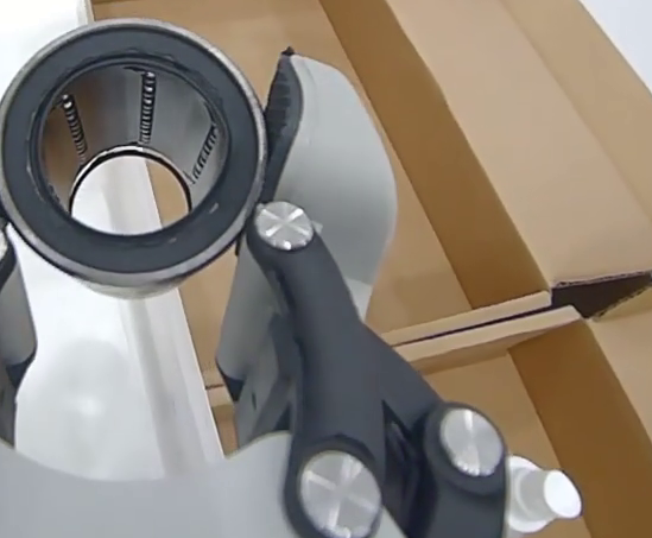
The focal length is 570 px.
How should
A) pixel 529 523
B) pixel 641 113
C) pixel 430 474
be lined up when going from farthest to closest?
pixel 641 113
pixel 529 523
pixel 430 474

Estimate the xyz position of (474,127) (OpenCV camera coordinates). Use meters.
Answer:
(0.093, -0.089, 0.386)

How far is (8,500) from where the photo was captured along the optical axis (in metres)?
0.059

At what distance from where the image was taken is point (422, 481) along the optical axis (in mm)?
82

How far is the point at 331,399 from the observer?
7.6 cm

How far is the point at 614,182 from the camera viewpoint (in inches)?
19.67

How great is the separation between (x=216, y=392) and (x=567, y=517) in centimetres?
14.0

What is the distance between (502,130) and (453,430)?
36.0cm

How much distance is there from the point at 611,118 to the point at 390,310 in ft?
0.899

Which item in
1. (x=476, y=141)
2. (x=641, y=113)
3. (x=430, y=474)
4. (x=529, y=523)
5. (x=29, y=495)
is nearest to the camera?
(x=29, y=495)

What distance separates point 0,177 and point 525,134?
398mm

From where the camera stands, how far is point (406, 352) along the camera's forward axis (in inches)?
12.65

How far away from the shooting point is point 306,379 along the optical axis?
78mm

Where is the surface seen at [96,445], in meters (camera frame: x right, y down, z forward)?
(-0.125, 0.099, 0.323)

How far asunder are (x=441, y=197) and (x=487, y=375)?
10.9 cm

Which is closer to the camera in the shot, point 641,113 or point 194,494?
point 194,494

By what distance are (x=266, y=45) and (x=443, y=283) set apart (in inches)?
8.40

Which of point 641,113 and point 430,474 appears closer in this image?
point 430,474

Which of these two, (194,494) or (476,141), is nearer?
(194,494)

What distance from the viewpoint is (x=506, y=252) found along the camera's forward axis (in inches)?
14.75

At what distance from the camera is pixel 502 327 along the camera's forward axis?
0.342 meters

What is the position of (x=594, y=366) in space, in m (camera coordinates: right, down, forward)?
(0.136, 0.047, 0.363)

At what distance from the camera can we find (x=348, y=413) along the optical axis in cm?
7.6
